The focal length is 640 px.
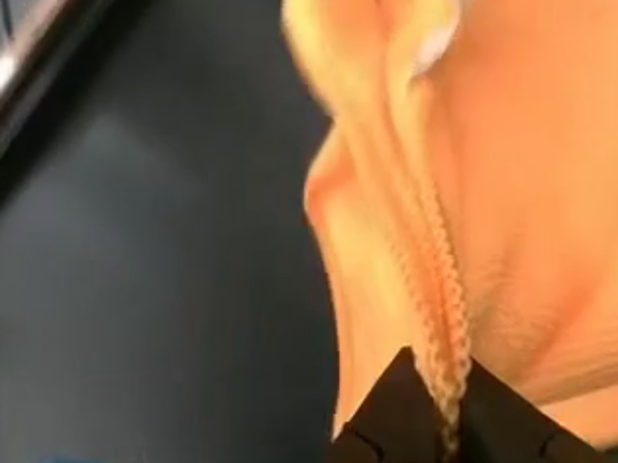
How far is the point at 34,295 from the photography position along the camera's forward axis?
42.2 cm

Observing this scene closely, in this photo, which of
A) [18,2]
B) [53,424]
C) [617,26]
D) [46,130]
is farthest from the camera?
[18,2]

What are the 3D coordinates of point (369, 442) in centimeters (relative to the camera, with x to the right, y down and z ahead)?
(0.7, 2.4, 6.9)

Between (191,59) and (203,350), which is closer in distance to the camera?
(203,350)

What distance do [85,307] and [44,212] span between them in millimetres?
106

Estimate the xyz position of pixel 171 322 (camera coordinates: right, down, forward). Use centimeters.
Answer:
(-6.5, 4.5, 31.3)

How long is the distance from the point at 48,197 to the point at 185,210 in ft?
0.539

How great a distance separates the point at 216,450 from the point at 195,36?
9.42 inches

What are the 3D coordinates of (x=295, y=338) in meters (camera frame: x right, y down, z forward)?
(-0.005, 0.043, 0.254)

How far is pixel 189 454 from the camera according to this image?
0.902ft

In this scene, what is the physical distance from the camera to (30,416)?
1.242ft

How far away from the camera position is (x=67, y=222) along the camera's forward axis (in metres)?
0.421

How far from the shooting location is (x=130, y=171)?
387 mm

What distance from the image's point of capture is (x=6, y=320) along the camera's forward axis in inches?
17.33

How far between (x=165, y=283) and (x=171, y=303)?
0.014 metres

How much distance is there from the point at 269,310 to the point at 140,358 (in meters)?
0.090

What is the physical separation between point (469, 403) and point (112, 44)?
43.7cm

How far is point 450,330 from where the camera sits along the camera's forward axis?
0.095 meters

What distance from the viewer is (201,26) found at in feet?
1.263

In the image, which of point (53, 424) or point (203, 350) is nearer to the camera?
point (203, 350)

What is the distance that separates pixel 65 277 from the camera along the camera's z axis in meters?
0.401

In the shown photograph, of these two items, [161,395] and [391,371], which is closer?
[391,371]

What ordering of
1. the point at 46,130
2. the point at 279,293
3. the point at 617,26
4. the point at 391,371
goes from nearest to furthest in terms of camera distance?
the point at 391,371 → the point at 617,26 → the point at 279,293 → the point at 46,130
